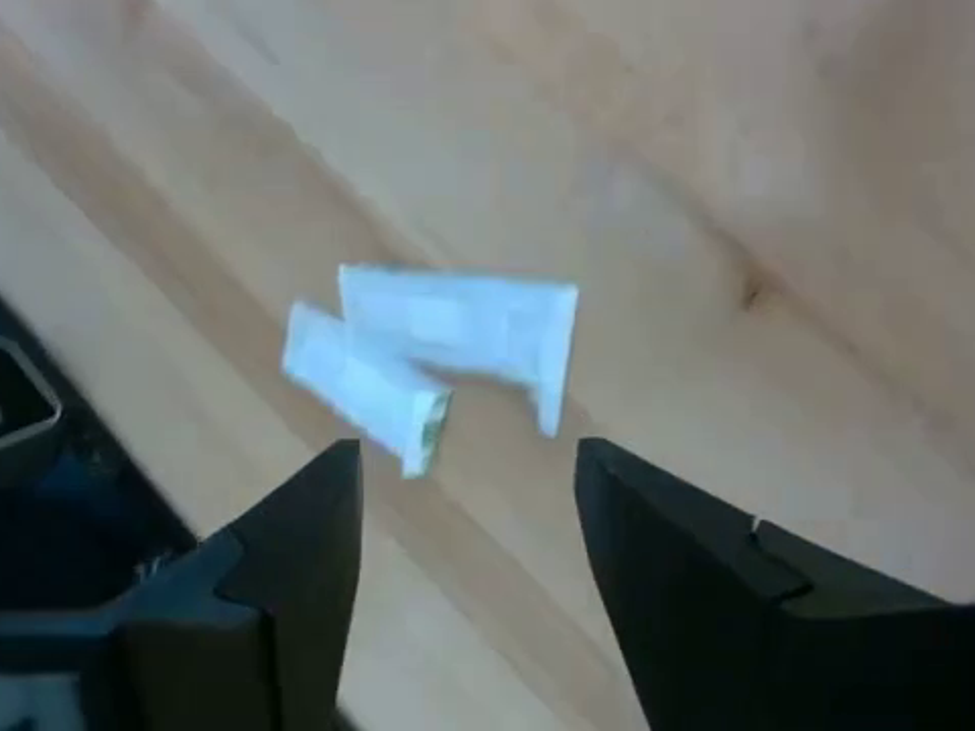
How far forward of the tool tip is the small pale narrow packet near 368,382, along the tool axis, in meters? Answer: About 0.063 m, forward only.
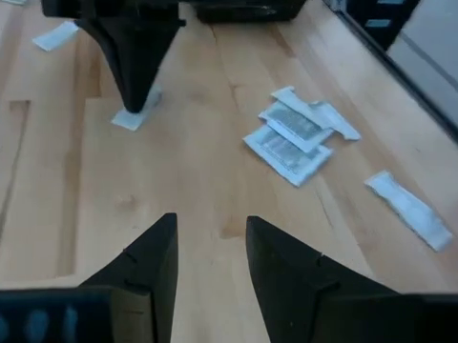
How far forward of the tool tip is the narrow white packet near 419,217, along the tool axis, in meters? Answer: About 0.096 m, forward only.
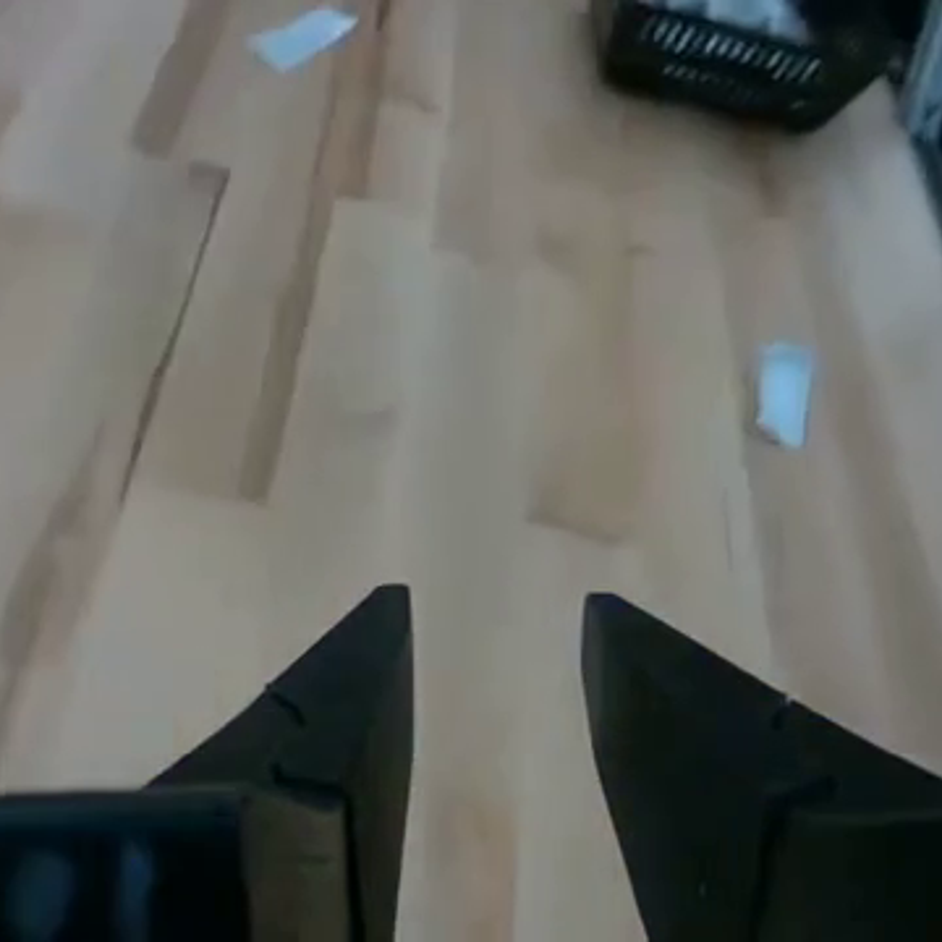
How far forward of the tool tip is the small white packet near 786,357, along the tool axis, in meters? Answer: About 0.268 m, forward only.
